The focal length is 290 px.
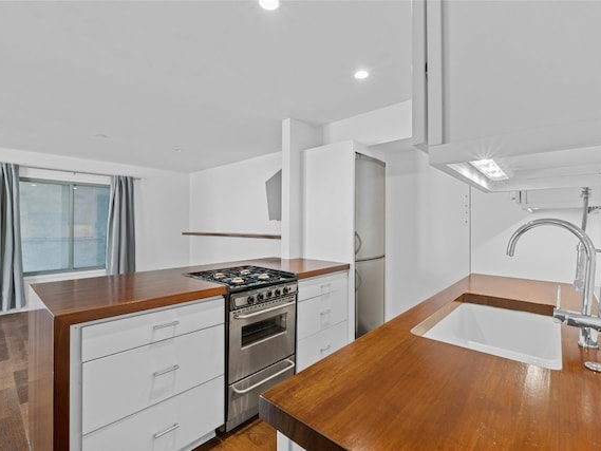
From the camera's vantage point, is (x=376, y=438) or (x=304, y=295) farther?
(x=304, y=295)

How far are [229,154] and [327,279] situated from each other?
9.44 ft

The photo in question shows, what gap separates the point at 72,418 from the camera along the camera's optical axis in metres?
1.22

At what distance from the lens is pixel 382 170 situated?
2.83 m

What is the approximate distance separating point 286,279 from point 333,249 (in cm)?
75

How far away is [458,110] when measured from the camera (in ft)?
1.53

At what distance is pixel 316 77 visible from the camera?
83.1 inches

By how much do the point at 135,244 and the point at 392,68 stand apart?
5039 millimetres

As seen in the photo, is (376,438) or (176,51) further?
(176,51)

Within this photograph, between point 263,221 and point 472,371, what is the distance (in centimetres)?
390

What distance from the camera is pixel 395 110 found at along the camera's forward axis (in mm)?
2513

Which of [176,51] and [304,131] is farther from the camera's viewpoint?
[304,131]

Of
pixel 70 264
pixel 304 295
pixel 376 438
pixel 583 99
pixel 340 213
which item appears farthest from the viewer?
pixel 70 264

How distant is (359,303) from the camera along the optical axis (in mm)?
2664

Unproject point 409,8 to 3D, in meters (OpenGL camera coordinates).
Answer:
(0.53, 1.05, -1.40)

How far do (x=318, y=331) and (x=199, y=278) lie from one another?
991 millimetres

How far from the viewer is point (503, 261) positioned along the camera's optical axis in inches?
78.6

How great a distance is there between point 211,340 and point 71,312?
0.68 m

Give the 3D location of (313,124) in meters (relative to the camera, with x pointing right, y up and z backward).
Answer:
(0.14, 1.05, -3.03)

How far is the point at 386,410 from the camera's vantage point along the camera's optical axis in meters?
0.60

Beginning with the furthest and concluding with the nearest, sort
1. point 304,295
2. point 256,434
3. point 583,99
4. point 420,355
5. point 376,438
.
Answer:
point 304,295 > point 256,434 > point 420,355 > point 376,438 > point 583,99

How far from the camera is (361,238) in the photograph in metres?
2.63

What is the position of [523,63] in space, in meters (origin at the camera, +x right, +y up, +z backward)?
(0.32, 0.23, -0.40)
